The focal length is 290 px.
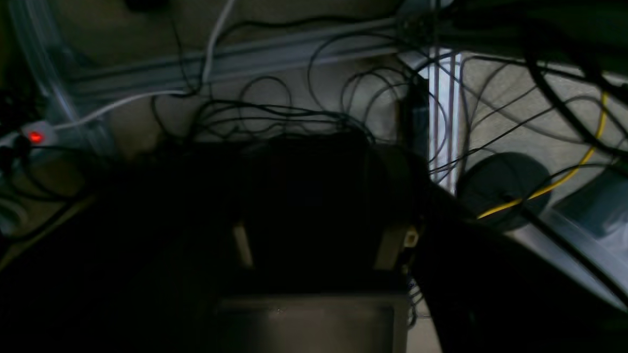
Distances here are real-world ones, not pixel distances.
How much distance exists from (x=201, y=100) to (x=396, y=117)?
0.43 meters

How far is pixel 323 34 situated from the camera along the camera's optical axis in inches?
22.01

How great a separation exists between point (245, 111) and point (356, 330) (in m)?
0.52

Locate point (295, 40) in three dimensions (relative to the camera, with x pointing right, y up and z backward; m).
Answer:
(-0.035, 0.264, -0.570)

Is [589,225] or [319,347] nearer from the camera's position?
[319,347]

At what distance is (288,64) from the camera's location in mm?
588

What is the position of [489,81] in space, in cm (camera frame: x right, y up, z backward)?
(36.9, 19.9, -59.8)

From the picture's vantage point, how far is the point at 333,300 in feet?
0.83

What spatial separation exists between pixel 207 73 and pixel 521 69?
0.65 metres

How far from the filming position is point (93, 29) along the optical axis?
607mm

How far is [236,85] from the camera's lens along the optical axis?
0.64m

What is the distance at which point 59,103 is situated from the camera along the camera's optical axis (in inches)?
25.38

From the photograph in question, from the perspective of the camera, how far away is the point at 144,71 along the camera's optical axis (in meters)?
0.62

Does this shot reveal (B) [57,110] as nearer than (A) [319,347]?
No

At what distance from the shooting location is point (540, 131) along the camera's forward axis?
2.056 ft

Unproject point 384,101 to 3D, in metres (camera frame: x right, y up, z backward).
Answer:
(0.151, 0.160, -0.619)

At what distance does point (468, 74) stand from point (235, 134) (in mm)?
524

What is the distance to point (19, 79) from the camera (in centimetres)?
63.5

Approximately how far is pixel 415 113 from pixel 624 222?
1.889 feet

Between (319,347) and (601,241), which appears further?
(601,241)

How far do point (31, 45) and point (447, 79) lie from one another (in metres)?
0.84
